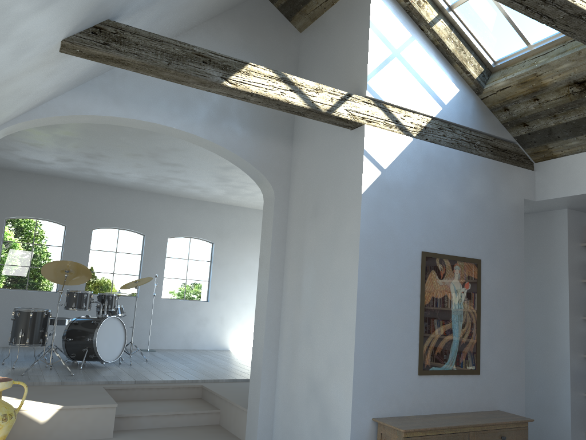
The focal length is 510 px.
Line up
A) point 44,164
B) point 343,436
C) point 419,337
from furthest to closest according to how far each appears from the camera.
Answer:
point 44,164 → point 419,337 → point 343,436

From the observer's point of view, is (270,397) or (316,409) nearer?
(316,409)

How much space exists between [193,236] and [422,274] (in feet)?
21.3

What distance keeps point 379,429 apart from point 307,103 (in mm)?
2623

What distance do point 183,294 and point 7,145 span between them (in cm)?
425

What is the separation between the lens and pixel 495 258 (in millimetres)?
4884

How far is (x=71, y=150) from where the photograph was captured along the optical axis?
7154 millimetres

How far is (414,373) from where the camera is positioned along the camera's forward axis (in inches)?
167

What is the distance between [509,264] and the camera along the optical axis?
16.3ft

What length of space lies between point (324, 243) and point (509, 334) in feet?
6.63

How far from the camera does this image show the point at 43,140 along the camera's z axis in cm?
673

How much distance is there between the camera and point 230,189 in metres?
9.05

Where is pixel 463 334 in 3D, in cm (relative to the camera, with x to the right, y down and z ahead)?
(153, 103, 457)

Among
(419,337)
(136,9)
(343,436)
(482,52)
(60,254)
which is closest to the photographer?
(136,9)

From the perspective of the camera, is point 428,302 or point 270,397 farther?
point 270,397

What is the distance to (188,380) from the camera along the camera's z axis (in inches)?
252

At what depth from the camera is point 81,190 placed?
9.17 meters

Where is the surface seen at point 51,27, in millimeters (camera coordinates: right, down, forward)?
(-1385, -1103, 2914)

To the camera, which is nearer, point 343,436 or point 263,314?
point 343,436

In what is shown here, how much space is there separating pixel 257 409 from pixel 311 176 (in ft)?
7.63

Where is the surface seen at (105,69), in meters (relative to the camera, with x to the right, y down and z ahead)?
(-1.63, -1.31, 4.42)

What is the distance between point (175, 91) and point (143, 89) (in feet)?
0.98

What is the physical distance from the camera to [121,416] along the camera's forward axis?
5.20 m
